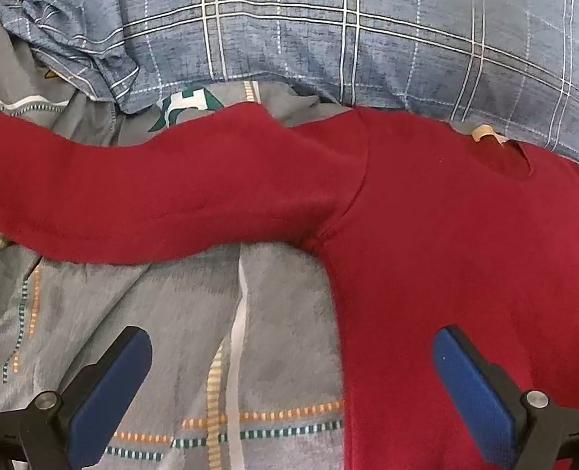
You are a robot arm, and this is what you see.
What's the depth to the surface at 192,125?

The camera is 24.4 centimeters from the surface at 192,125.

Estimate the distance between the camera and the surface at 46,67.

Somewhere near 25.4 centimeters.

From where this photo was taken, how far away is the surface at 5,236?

It's roughly 18.1 centimeters from the lens.

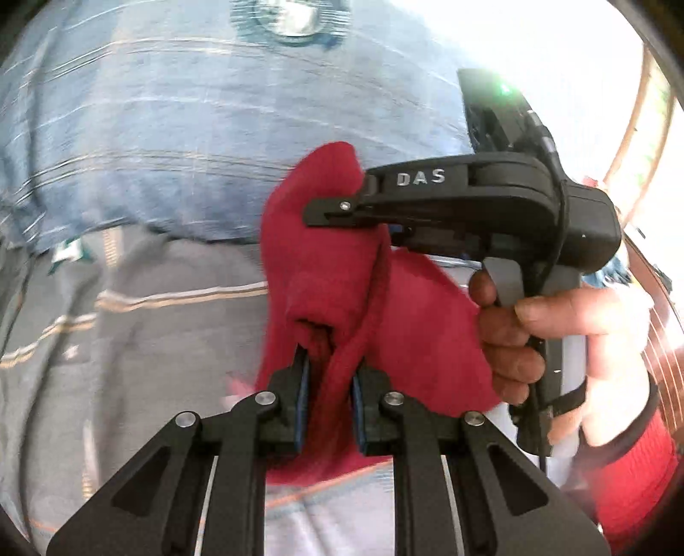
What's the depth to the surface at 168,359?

The camera is 18.4 centimeters from the surface at 168,359.

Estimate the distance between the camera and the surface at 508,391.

Somewhere near 9.6 centimeters.

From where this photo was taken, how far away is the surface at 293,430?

It's roughly 7.0 centimeters from the lens.

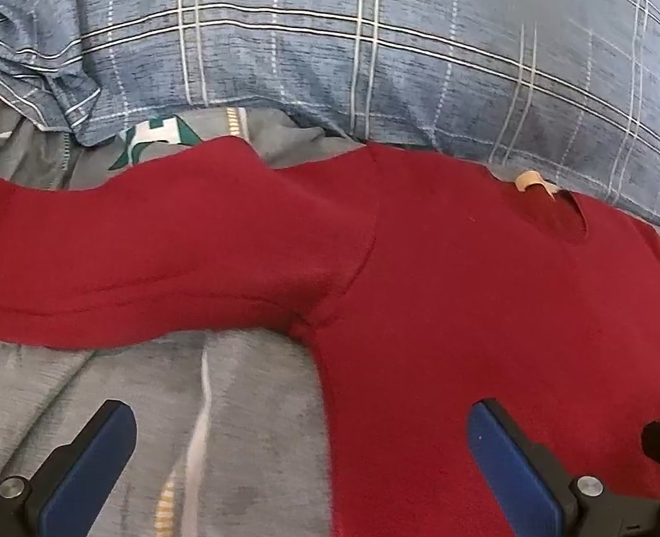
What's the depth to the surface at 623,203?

The camera is 35.6 centimeters from the surface at 623,203.

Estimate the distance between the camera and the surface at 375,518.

Somewhere near 12.3 centimeters.

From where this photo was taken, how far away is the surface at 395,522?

It's roughly 12.2 centimeters from the lens.

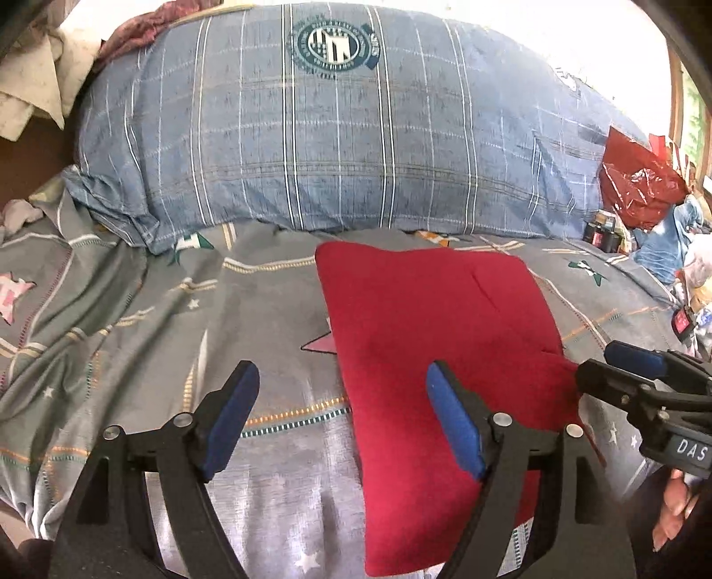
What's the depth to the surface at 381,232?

The camera is 43.4 centimeters from the surface at 381,232.

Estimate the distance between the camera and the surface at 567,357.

Somewhere near 20.6 centimeters.

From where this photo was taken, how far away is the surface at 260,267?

It's roughly 32.8 centimeters from the lens.

